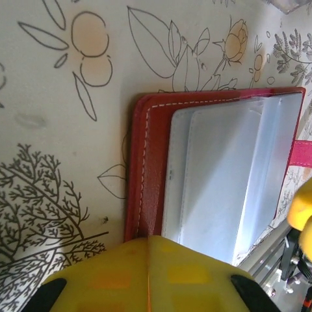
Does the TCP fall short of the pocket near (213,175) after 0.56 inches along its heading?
Yes.
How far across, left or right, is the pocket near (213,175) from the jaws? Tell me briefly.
Should be 1.1 inches to the right.
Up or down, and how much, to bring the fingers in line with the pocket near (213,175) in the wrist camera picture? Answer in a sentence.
Go 0.7 inches up.
